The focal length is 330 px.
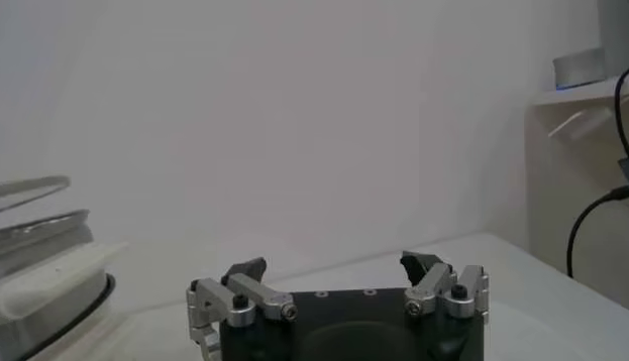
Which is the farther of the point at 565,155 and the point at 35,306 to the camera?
the point at 565,155

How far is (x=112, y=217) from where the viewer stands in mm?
589

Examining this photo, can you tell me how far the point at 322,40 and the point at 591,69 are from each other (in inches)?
15.32

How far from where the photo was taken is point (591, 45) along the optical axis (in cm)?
51.1

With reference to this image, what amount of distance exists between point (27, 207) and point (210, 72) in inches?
16.14

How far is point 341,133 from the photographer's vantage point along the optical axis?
55.3 centimetres

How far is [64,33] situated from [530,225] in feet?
2.770

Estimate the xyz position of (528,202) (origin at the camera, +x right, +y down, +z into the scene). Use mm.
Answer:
(364, 37, 559)

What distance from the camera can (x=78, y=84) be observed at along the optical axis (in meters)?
0.558

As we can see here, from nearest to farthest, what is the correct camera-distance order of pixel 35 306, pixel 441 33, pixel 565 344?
pixel 35 306 → pixel 565 344 → pixel 441 33

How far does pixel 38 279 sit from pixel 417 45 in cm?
53.3

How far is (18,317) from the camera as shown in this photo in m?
0.191

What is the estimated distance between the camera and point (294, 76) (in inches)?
21.11

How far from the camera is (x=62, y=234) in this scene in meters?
0.265

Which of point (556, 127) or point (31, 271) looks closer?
point (31, 271)

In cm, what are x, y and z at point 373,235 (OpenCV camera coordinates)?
(10.3, 9.7, 58.6)

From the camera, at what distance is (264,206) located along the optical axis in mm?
583

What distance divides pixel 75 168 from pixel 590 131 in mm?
833

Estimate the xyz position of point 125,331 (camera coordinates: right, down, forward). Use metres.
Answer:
(-0.152, 0.122, 0.265)

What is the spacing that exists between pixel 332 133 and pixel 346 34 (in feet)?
0.507

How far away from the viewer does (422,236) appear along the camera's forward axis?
583 mm

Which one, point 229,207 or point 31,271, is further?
point 229,207

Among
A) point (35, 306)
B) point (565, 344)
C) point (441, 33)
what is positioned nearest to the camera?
point (35, 306)
